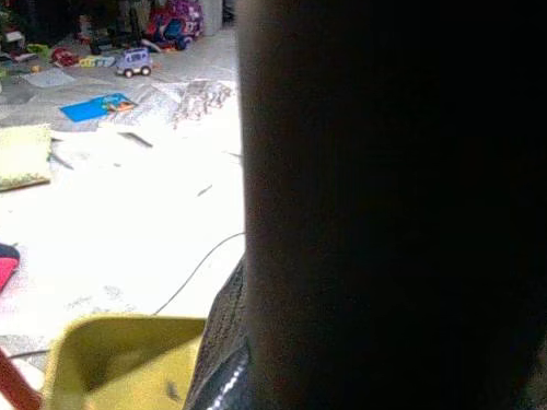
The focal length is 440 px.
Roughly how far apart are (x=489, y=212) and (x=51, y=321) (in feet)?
3.82

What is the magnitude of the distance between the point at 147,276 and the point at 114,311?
12.5cm

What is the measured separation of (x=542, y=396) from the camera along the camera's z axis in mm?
690

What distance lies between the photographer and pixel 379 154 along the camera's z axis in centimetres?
6.7

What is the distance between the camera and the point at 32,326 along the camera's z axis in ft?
3.46

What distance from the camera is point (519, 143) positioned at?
6.5 cm

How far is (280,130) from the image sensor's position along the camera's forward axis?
0.234 feet

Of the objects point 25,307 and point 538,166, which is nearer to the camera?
point 538,166

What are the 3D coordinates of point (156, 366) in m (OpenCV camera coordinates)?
(-0.146, 0.203, 0.578)

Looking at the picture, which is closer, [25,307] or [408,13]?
[408,13]

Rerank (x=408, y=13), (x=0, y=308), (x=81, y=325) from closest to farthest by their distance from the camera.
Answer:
(x=408, y=13), (x=81, y=325), (x=0, y=308)

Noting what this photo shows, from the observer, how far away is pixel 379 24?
0.06m

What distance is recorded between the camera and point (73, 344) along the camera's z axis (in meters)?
0.53

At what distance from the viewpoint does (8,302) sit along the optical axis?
3.656ft

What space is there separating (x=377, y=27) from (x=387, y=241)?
1.27 inches

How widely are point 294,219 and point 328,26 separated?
0.03 m

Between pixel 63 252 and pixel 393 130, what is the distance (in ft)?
4.38

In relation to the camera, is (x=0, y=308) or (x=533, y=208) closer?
(x=533, y=208)

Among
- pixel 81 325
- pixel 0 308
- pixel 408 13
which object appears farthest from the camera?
pixel 0 308

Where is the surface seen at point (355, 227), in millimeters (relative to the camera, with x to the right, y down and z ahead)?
(13, 4, 69)

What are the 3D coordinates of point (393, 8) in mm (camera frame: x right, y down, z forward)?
(17, -28, 60)

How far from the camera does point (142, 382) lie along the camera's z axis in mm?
571
